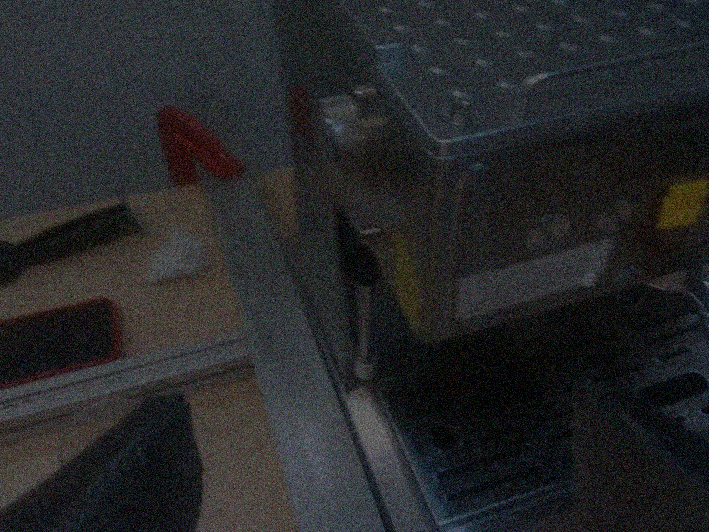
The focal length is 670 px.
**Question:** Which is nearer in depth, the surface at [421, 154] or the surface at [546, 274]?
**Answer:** The surface at [421, 154].

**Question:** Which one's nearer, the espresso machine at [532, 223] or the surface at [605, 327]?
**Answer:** The espresso machine at [532, 223].

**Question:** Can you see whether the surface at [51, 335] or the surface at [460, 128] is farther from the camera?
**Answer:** The surface at [51, 335].

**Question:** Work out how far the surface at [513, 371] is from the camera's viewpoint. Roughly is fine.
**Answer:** 479 millimeters.

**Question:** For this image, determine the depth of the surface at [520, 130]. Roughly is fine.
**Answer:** 221 millimeters.

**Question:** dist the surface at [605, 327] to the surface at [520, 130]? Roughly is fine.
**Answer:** 324 millimeters.

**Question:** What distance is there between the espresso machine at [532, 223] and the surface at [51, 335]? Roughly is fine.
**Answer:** 450 millimeters.

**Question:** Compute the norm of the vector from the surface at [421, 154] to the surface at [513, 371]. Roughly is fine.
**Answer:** 284 millimeters.

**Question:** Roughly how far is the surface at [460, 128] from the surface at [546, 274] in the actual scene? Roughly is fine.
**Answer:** 86 millimeters.

